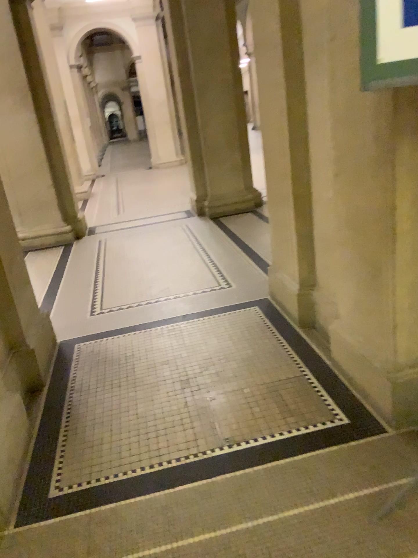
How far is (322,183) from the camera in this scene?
2529mm

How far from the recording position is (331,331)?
2.64 meters

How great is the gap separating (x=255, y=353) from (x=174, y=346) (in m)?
0.56

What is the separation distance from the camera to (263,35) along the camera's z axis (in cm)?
276

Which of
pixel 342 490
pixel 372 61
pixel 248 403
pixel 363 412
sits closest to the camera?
pixel 372 61

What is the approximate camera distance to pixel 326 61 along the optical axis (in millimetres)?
2141

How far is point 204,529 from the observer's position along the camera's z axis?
5.50 ft

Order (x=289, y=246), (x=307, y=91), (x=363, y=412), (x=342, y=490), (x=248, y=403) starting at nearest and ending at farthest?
1. (x=342, y=490)
2. (x=363, y=412)
3. (x=248, y=403)
4. (x=307, y=91)
5. (x=289, y=246)

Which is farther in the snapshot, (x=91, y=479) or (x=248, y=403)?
(x=248, y=403)

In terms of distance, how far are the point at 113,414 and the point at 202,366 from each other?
0.61 metres

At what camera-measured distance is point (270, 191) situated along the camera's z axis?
3.05 m

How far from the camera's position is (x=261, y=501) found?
1.76 m

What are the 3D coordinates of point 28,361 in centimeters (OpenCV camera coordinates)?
(-107, 53, 274)

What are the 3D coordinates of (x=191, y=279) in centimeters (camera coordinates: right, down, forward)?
(-15, 6, 424)

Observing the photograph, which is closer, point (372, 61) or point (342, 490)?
point (372, 61)

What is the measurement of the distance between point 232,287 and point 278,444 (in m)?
1.99

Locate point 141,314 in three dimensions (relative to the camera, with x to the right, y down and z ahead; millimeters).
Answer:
(-525, 323, 3643)

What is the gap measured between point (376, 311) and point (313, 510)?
0.84m

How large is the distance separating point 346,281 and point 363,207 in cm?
46

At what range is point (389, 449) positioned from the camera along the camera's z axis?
1919 mm

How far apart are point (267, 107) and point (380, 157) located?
1245 mm

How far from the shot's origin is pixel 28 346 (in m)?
2.78
